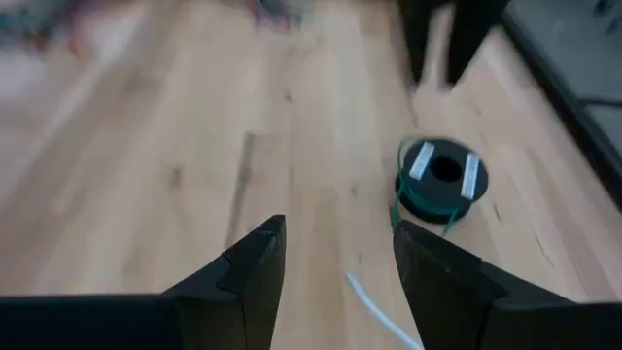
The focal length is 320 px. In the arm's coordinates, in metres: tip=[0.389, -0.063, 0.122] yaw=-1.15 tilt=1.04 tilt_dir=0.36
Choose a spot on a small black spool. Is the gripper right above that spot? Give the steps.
Small black spool: pixel (439, 185)
Going straight down, the gripper lands at: (308, 325)
Error right in the picture: about 0.099 m
Error up in the picture: about 0.097 m
Picture right, in the arm's axes = (cos(yaw), sin(yaw)) = (cos(-1.15), sin(-1.15)) = (0.408, -0.913)
Picture up, in the arm's axes = (-sin(yaw), cos(yaw)) = (0.913, 0.408)
Move = error right * picture right + error up * picture up = 0.099 * (0.408, -0.913) + 0.097 * (0.913, 0.408) = (0.129, -0.051) m
New position = tip + move = (0.389, -0.063) + (0.129, -0.051) = (0.518, -0.114) m
Distance to move = sqrt(0.129^2 + (-0.051)^2) = 0.139 m
Lined up (within 0.02 m)? 0.139 >= 0.02, so no
